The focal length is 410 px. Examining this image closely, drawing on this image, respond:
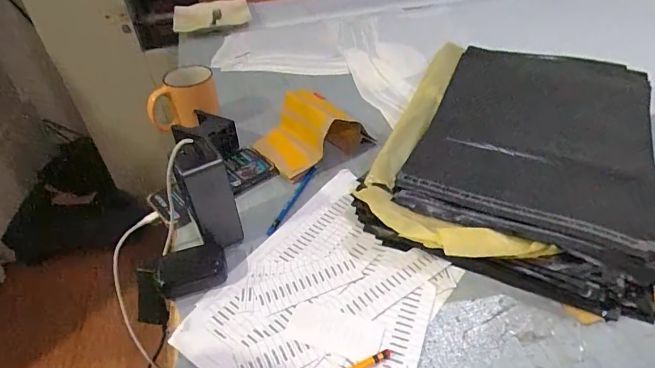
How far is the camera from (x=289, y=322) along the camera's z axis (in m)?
0.424

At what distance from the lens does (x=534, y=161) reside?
55.9 cm

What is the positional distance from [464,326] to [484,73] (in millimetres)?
491

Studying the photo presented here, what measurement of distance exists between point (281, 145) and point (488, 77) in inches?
14.98

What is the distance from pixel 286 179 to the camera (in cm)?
60.0

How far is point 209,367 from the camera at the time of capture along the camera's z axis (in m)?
0.393

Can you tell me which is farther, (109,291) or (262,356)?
(109,291)

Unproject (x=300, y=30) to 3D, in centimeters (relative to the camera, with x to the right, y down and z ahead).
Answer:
(-6.9, -38.6, 103.3)

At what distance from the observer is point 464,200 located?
0.503m

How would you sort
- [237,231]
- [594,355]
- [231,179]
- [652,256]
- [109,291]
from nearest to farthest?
[594,355]
[652,256]
[237,231]
[231,179]
[109,291]

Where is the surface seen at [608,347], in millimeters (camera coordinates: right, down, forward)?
(265, 154, 387)

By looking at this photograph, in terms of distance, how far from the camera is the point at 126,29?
54.63 inches

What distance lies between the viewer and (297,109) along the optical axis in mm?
652

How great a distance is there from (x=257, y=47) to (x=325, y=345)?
807mm

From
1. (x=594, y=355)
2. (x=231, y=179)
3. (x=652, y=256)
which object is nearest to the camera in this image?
(x=594, y=355)

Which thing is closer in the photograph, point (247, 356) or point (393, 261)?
point (247, 356)

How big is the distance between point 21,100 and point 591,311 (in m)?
2.387

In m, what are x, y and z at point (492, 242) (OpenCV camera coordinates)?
(0.177, 0.063, 0.442)

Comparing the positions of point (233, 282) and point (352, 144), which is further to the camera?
point (352, 144)

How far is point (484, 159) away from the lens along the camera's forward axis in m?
0.579

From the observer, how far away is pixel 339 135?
631 mm

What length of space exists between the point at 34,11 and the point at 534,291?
1739 mm

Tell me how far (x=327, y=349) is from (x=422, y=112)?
0.383 metres
